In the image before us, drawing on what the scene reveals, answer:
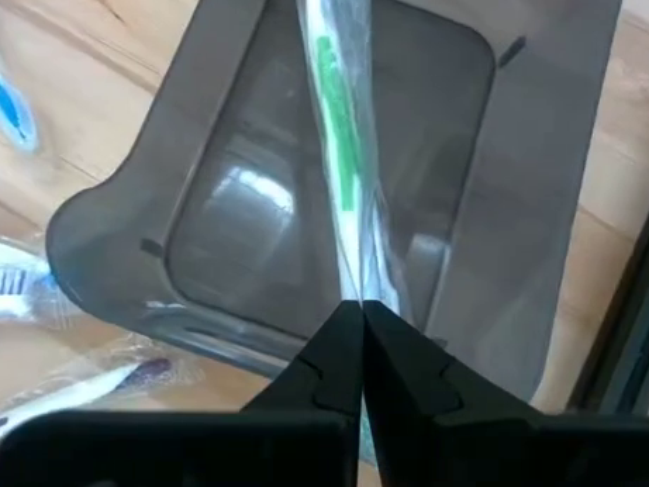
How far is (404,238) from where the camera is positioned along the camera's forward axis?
20.7 cm

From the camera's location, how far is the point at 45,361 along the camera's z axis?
0.602 feet

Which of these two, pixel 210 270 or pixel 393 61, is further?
pixel 393 61

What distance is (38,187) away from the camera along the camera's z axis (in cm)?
19.6

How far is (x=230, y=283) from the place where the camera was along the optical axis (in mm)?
196

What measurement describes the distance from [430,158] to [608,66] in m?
0.112

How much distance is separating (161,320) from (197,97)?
102mm

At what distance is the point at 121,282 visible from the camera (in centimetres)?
19.1

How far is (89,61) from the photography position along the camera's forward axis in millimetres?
208

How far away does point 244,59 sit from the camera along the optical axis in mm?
216

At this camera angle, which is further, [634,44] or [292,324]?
[634,44]

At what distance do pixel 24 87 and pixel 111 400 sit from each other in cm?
14.4

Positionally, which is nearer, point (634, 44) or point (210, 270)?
point (210, 270)

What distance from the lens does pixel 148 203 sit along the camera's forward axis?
0.652 feet

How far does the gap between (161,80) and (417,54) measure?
124 mm

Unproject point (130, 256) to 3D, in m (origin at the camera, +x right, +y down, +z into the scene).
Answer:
(-0.083, 0.006, 0.194)

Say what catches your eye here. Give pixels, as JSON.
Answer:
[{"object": "green-and-white wrapped toothbrush", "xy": [339, 141]}]

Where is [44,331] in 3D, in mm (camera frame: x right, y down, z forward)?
(-115, 36, 185)
